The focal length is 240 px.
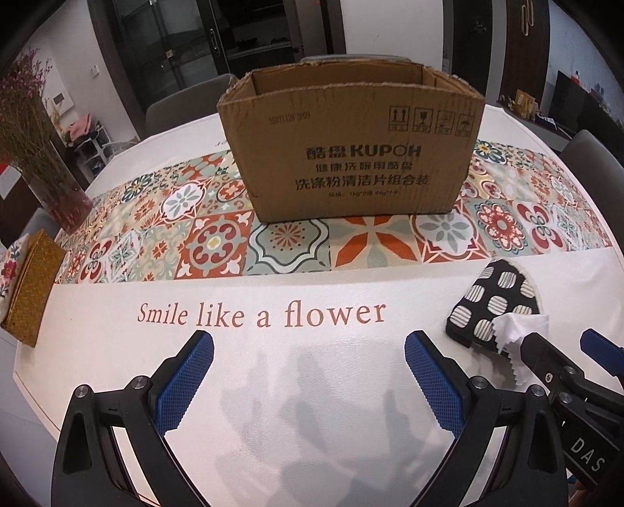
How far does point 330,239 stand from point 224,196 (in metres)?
0.180

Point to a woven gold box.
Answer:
[30, 288]

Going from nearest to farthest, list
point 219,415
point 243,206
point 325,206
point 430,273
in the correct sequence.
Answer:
point 219,415, point 430,273, point 325,206, point 243,206

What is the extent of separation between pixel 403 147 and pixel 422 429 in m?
0.239

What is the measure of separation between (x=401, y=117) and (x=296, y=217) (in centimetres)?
15.6

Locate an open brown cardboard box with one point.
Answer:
(351, 144)

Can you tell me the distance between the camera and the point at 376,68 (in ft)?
0.731

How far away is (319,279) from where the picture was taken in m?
0.232

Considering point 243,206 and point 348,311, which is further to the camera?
point 243,206

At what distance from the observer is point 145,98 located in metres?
1.164

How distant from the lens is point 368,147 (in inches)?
7.36

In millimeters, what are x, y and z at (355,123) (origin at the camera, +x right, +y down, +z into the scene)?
(38, -115, 168)

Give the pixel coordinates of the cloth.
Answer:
[514,331]

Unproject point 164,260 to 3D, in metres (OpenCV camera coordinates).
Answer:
(-0.192, -0.006, 0.278)

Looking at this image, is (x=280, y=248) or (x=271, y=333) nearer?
(x=271, y=333)

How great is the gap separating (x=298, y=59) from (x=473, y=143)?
5.394 feet

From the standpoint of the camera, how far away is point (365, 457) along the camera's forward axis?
13.8cm

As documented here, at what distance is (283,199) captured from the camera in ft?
0.802

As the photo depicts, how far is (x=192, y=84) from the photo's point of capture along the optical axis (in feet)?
3.841

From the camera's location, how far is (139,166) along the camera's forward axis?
1.615 ft
